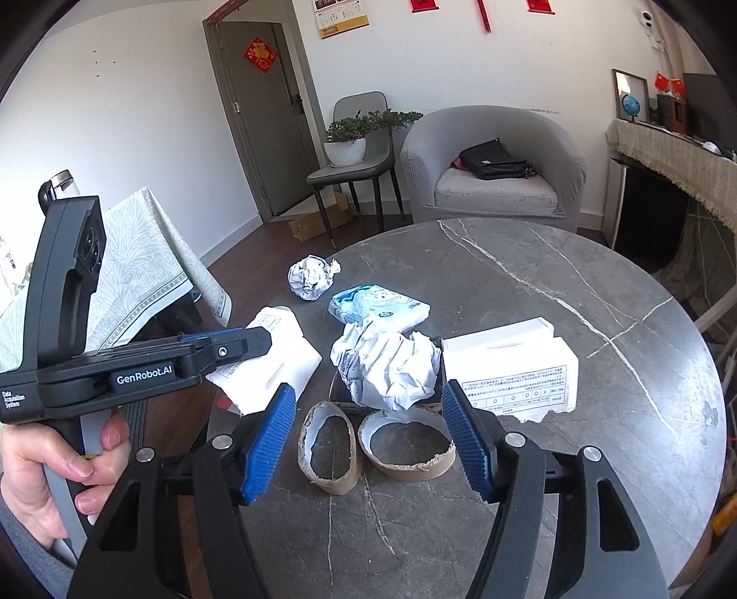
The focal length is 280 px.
1. So how far away from us is the crumpled paper ball at pixel x=386, y=368 in this picture?
approximately 14.7 centimetres
2. Which lies at a shorter distance from the camera: the white box at pixel x=511, y=364 or the spot at pixel x=359, y=390?
the white box at pixel x=511, y=364
3. Camera distance of the spot at pixel x=373, y=411?
approximately 16.0 centimetres
4. how far away is the spot at pixel x=365, y=274 from the camera in this shot
approximately 31.6 centimetres
5. Tell me whether the spot at pixel x=581, y=377 is closer to the camera than the spot at pixel x=262, y=268. Yes or no?
yes
6. Of the spot at pixel x=566, y=196 and the spot at pixel x=406, y=365, which lies nearer to the camera?
the spot at pixel x=406, y=365
7. Not the pixel distance, the real one: how far is the spot at pixel x=262, y=268 from the crumpled paper ball at pixel x=386, y=368?
approximately 161.5 centimetres
